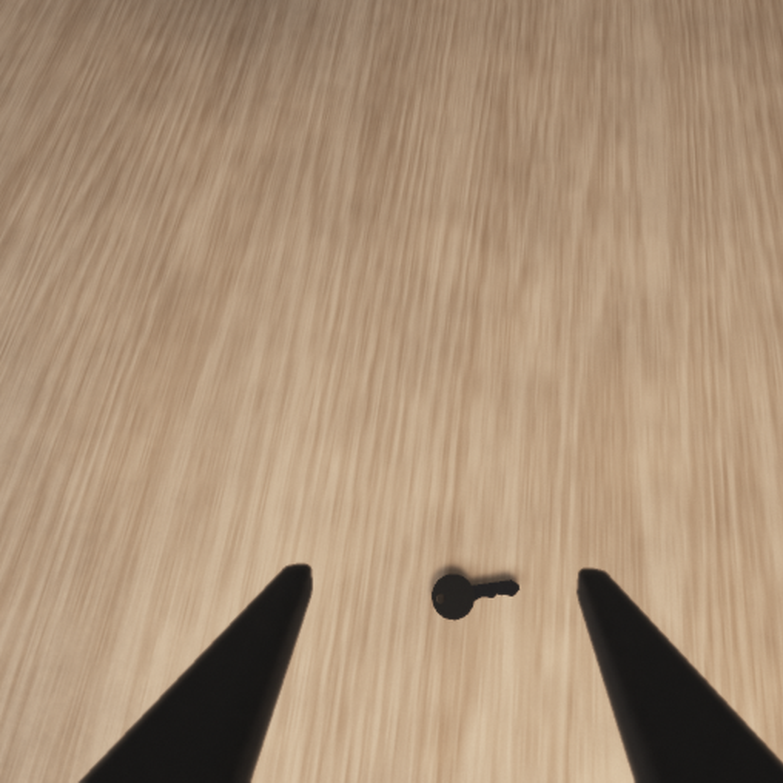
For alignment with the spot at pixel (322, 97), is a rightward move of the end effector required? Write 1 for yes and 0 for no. 0
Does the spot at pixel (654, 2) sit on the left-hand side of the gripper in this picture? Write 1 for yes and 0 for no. 0
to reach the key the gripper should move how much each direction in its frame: Right 0.4 inches / down 4.7 inches / forward 6.2 inches.
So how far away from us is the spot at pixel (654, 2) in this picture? 16.4 inches.
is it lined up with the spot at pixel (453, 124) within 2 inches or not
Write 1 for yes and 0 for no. 0
